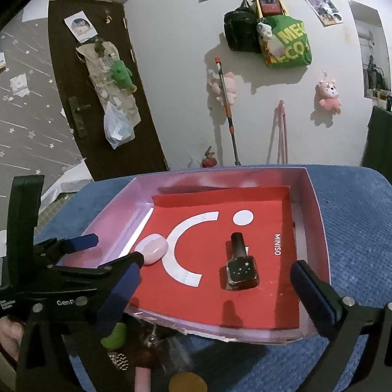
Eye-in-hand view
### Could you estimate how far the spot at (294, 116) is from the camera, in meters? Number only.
1.14

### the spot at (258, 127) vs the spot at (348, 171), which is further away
spot at (258, 127)

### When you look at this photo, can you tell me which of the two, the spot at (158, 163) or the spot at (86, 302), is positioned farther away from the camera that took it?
spot at (158, 163)

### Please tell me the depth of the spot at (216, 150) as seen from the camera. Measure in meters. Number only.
1.53

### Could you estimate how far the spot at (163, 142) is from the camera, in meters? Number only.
1.65

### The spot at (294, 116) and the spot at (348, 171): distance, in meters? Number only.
1.05

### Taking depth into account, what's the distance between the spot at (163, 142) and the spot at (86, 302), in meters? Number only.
1.70

